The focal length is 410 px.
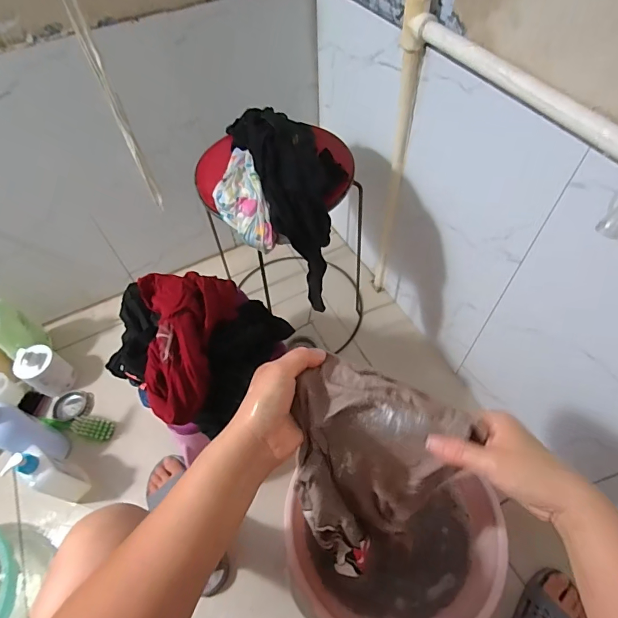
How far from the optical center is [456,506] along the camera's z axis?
77.7cm

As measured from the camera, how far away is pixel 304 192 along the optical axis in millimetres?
607

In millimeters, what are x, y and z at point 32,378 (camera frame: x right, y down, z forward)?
(-646, 162, 948)

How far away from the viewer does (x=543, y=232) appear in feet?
1.867

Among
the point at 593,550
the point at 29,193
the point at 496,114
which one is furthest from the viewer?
the point at 29,193

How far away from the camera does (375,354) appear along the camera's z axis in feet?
3.564

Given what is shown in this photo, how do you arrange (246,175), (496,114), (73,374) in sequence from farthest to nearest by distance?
1. (73,374)
2. (246,175)
3. (496,114)

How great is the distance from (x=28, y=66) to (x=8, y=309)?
51.8 cm

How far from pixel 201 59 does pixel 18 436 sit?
840 mm

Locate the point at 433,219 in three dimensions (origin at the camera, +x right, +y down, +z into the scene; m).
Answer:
(0.242, -0.174, 0.791)

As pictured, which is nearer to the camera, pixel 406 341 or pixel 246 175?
pixel 246 175

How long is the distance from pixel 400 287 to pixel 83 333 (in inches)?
33.77

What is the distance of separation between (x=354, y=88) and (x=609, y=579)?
0.871 m

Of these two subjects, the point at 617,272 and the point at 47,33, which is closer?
the point at 617,272

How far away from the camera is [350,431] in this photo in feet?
1.338

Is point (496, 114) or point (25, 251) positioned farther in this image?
point (25, 251)

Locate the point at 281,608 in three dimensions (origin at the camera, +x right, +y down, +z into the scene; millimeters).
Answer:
(-51, 555, 755)

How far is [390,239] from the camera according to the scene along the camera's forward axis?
3.220 feet

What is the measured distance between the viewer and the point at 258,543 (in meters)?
0.800

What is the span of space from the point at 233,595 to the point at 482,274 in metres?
0.755

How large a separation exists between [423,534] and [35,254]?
41.60 inches

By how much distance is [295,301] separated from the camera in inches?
44.07

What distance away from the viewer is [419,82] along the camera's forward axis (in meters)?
0.662
